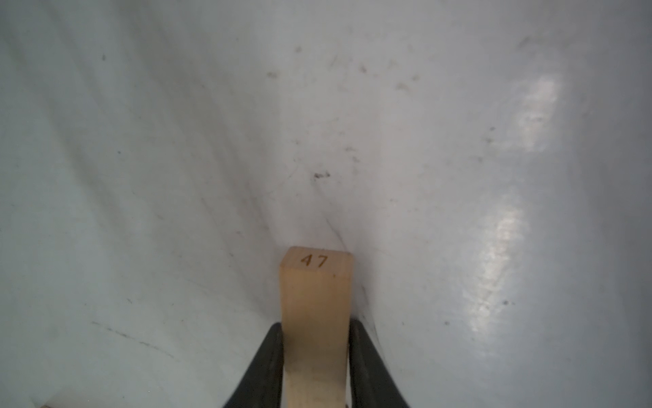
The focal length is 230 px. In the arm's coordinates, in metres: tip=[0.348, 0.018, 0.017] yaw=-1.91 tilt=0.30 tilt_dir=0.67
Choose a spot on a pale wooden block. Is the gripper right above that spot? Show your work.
Pale wooden block: at (315, 274)
Where the gripper would land: (318, 334)
Error right in the image ≈ 0.002 m
Error up in the image ≈ 0.036 m
Image right, in the arm's axes = (cos(yaw), sin(yaw)) = (cos(-1.91), sin(-1.91)) = (-0.333, -0.943)
Image up, in the arm's axes = (-sin(yaw), cos(yaw)) = (0.943, -0.333)
Move = error right × image right + error up × image up = 0.002 × (-0.333, -0.943) + 0.036 × (0.943, -0.333) = (0.033, -0.014) m
New position = tip + move = (0.348, 0.018) + (0.033, -0.014) = (0.381, 0.004) m
Distance to move = √(0.033² + (-0.014)²) = 0.036 m
Lined up (within 0.02 m)? 0.036 ≥ 0.02, so no
